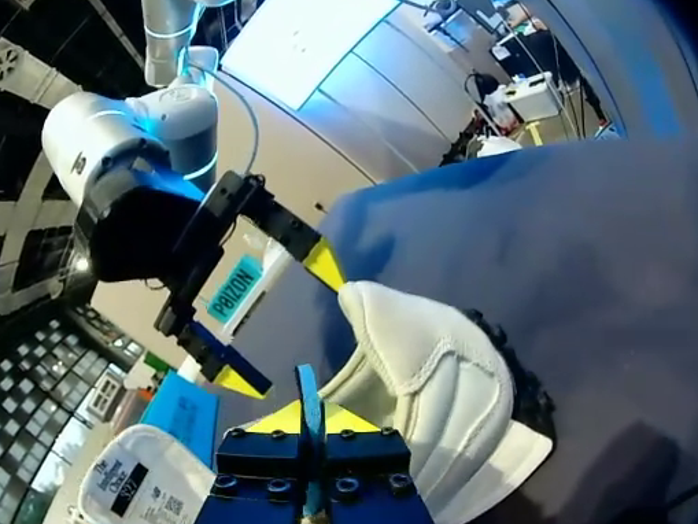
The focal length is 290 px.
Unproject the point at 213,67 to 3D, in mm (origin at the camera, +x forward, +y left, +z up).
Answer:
(470, 270, 428)

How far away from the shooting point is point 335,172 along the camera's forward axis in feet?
6.72

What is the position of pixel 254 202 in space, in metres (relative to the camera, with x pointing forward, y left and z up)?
(0.174, 0.059, 0.039)

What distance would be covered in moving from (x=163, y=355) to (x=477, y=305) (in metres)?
2.82

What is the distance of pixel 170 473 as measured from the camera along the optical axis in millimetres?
104

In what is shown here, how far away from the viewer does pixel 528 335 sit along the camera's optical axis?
158 millimetres

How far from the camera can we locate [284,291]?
2.454ft

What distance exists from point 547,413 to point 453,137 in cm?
264.4

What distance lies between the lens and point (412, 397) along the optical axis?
0.276 feet

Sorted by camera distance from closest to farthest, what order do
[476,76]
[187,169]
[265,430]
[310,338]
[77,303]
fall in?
[265,430] → [187,169] → [310,338] → [476,76] → [77,303]

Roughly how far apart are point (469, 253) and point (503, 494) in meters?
0.21

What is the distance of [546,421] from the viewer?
103 mm

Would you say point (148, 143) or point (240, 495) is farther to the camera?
point (148, 143)

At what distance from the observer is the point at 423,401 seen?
0.08 m

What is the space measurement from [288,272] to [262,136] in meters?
1.43

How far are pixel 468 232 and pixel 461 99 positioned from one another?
262.2 cm

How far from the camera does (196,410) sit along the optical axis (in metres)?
0.49

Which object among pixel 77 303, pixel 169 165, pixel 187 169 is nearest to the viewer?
pixel 169 165

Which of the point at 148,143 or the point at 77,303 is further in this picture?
the point at 77,303

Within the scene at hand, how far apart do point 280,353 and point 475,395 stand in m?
0.44

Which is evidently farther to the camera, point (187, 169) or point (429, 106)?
point (429, 106)

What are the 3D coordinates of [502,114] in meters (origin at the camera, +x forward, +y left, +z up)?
(1.809, -1.210, 1.155)

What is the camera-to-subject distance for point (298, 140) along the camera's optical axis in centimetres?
193.1
